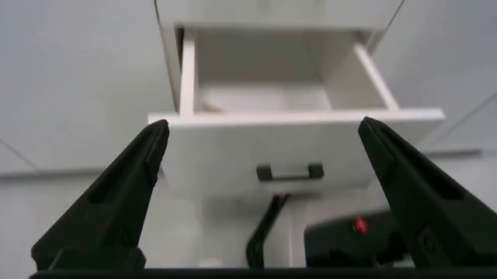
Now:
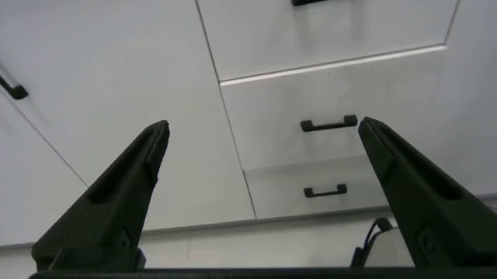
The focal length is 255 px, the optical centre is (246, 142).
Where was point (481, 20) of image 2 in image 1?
[417, 17]
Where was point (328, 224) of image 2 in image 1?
hidden
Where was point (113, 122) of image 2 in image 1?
[14, 51]
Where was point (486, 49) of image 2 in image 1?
[413, 43]
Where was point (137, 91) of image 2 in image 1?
[49, 18]
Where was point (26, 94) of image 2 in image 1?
out of view
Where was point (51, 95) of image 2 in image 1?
out of view
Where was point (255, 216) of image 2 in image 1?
hidden
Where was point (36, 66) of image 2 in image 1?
out of view
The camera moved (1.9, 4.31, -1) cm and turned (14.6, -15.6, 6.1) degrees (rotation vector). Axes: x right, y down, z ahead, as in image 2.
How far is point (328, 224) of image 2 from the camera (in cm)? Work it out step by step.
Match in image 1: hidden, so can't triangulate
Estimated depth ≈ 73.0 cm
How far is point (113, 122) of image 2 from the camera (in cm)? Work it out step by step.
Match in image 1: (14, 51)
Lens distortion: small
Corrected for the turn = (14, 51) rotated by (-14.6, 15.6, -6.1) degrees = (121, 145)
Disparity in y = 145 - 122 = 23 px
Pixels from centre = 145 - 142 = 3 px
Depth = (focal length * move down - pixels from centre * move ahead) / disparity = (255 * 4.31 - 3 * (-1)) / 23 = (1099.05 - (-3)) / 23 = 1102.05 / 23 = 47.9 cm
